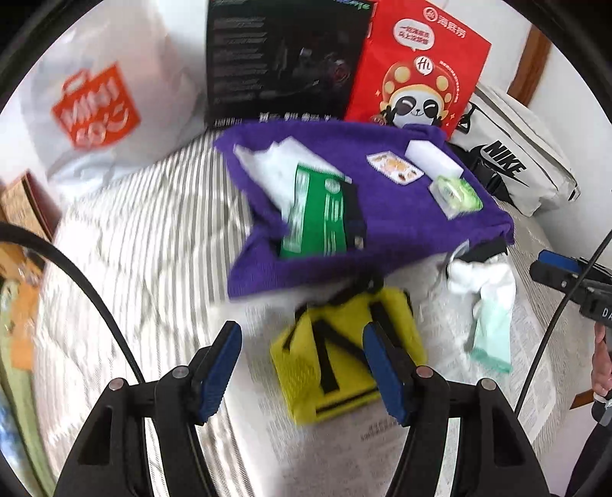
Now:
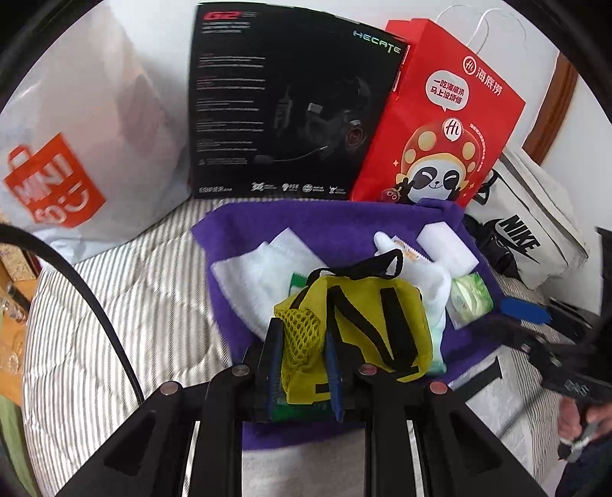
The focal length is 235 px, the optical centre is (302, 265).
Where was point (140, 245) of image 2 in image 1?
[165, 165]
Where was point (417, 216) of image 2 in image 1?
[403, 136]
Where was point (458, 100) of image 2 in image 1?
[425, 42]
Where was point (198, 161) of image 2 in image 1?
[213, 99]
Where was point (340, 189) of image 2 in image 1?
[334, 117]
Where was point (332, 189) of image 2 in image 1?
[326, 118]
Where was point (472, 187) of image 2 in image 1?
[453, 117]
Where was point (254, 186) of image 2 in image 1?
[261, 116]
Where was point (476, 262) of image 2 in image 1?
[461, 170]
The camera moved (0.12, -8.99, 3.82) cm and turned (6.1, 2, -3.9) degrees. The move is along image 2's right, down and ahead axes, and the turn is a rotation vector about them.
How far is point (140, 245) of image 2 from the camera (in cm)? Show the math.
Same point in image 1: (165, 165)
Lens distortion: too large to triangulate
Depth by eye ≈ 21.1 cm
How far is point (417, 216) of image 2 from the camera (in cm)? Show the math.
Same point in image 1: (403, 136)
Lens distortion: too large to triangulate
Depth by eye ≈ 28.6 cm
